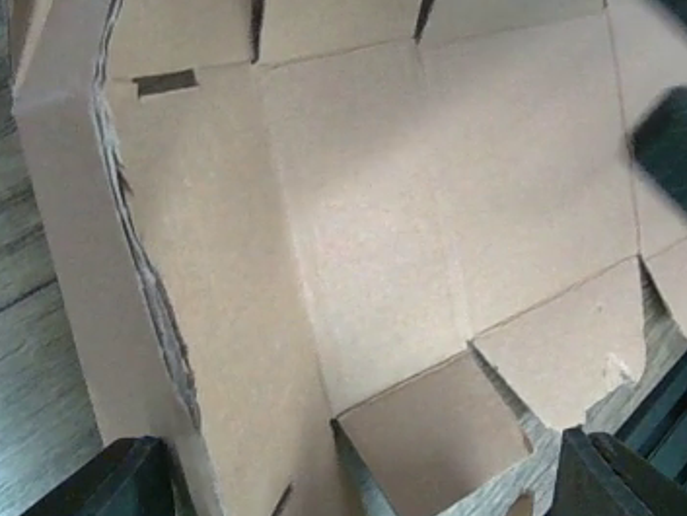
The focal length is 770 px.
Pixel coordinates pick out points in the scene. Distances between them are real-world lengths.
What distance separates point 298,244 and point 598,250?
13.4cm

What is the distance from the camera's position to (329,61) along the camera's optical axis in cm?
22.1

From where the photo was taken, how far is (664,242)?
1.050 feet

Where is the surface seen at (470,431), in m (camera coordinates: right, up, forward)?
(0.041, -0.055, 0.248)

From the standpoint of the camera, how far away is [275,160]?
0.698 ft

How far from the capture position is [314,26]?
21.3 centimetres

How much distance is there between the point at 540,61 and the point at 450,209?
6.6cm

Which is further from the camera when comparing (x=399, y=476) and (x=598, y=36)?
(x=598, y=36)

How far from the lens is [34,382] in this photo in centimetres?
18.6

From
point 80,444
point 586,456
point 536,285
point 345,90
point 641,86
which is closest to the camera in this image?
point 586,456

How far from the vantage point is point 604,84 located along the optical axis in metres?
0.284

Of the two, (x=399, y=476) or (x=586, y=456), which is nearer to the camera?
(x=586, y=456)

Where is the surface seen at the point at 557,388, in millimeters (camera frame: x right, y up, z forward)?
(77, -47, 278)

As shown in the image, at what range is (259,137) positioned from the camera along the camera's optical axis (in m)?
0.207

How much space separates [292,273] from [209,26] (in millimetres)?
72

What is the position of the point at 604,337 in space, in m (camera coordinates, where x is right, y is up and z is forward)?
(0.101, -0.031, 0.296)

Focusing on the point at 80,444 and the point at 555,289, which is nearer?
the point at 80,444

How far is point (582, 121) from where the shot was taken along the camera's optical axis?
0.279 m

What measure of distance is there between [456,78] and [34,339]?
0.149 metres

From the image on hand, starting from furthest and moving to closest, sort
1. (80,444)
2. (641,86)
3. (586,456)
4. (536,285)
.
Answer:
(641,86)
(536,285)
(80,444)
(586,456)

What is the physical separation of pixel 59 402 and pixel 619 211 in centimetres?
21.6

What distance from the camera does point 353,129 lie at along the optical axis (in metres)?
0.227

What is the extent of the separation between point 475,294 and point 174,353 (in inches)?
7.07
